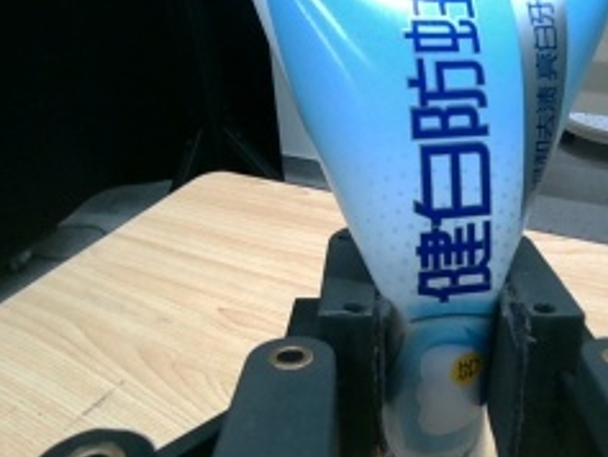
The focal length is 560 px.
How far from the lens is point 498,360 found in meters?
0.079

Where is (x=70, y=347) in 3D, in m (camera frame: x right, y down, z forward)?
(-0.154, 0.080, 0.395)

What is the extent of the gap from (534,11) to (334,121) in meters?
0.030

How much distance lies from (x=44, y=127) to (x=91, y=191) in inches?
9.14

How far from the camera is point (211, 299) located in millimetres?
422

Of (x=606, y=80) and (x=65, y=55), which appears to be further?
(x=65, y=55)

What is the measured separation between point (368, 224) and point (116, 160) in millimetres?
1652

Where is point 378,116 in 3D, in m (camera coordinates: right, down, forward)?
(0.010, -0.015, 0.072)

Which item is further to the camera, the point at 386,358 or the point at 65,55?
the point at 65,55

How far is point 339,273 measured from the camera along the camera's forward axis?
8.6 cm

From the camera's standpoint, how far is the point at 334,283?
0.272ft

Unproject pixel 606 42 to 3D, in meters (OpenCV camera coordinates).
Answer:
(0.723, -0.447, 1.251)

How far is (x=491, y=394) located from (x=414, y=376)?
0.042 ft

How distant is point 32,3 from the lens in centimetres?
129.5

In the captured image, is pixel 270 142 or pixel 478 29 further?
pixel 270 142

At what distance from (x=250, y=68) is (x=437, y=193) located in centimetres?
146.7

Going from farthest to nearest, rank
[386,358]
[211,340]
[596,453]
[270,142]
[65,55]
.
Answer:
[270,142]
[65,55]
[211,340]
[386,358]
[596,453]

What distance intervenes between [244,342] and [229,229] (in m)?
0.152

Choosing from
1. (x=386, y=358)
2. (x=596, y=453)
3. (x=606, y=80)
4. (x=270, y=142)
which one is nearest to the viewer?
(x=596, y=453)

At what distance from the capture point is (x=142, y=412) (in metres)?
0.335

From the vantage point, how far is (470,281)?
0.078m

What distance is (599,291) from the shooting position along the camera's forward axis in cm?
36.9

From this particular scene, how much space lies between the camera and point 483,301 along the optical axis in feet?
0.259
